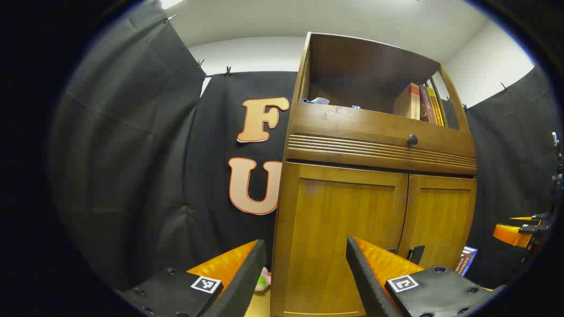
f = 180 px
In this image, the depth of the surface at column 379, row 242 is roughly 29.6 centimeters.
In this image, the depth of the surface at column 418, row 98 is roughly 48.2 centimeters.
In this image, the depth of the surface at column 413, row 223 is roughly 28.6 centimeters.
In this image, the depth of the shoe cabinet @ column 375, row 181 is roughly 32.6 centimeters.
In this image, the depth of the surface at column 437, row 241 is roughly 25.9 centimeters.
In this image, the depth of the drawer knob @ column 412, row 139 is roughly 31.2 centimeters.
